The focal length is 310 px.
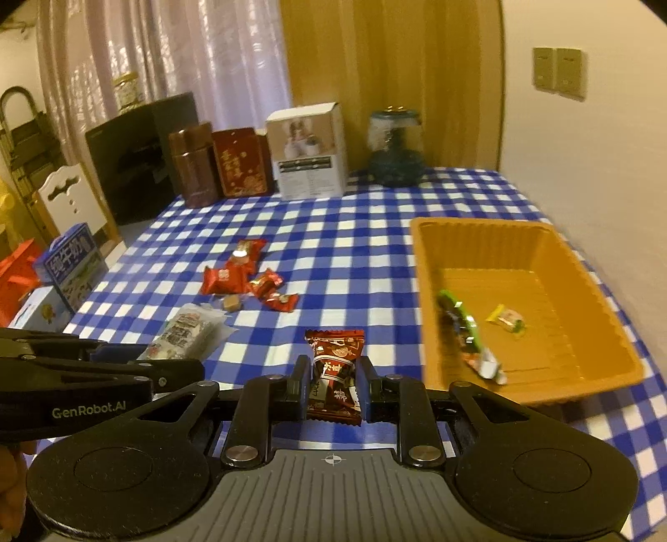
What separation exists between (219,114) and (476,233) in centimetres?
150.1

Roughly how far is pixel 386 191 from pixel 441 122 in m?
0.24

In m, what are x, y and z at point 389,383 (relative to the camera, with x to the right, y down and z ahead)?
(0.019, 0.030, 0.097)

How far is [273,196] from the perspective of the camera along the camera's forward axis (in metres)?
0.67

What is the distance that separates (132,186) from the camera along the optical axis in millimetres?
834

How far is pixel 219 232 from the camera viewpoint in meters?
0.57

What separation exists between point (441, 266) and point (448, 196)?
0.25 meters

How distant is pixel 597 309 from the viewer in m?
0.24

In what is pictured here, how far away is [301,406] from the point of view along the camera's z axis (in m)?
0.09

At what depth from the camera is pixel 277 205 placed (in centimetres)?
62.6

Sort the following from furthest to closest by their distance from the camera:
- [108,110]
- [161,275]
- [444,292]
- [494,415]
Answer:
[108,110], [161,275], [444,292], [494,415]

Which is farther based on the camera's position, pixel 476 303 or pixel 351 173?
pixel 351 173

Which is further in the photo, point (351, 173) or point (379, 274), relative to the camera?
point (351, 173)

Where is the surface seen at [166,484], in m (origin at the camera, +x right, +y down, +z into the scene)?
(-0.030, 0.036, 0.043)

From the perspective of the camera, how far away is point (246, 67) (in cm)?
121.6

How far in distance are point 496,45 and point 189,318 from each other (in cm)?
80.5

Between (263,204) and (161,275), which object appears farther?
(263,204)

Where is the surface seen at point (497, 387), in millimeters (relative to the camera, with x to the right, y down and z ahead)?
(159, 94, 257)

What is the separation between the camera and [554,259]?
33.0cm

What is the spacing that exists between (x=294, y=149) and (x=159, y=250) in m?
0.33

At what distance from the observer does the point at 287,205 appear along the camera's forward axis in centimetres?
61.4

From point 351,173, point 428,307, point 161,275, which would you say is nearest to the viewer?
point 428,307

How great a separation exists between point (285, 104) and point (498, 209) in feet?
4.00
